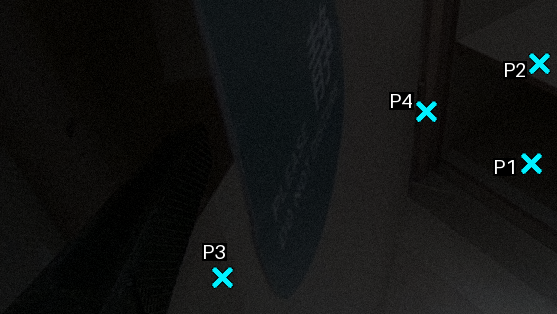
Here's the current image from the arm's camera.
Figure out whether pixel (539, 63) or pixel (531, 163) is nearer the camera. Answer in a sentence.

Pixel (539, 63) is nearer the lens.

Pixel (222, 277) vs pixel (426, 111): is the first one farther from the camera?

no

